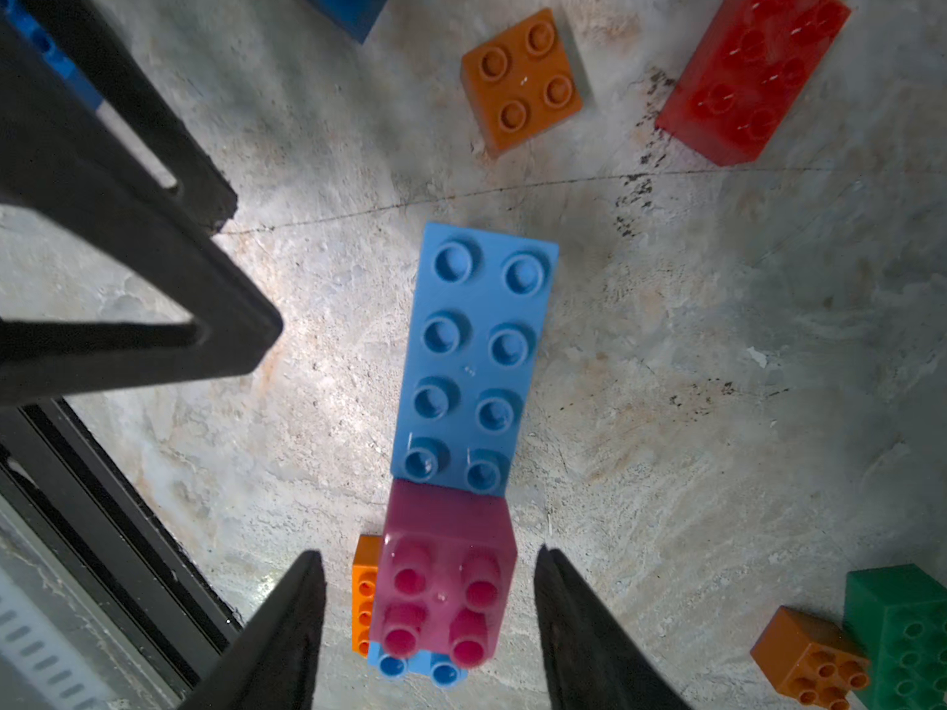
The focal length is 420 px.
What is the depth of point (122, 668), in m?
0.230
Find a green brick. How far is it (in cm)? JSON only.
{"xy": [899, 630], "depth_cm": 18.9}
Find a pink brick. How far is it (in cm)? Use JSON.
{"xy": [445, 579], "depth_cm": 10.0}
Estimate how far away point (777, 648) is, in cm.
20.9
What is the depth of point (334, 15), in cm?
14.3
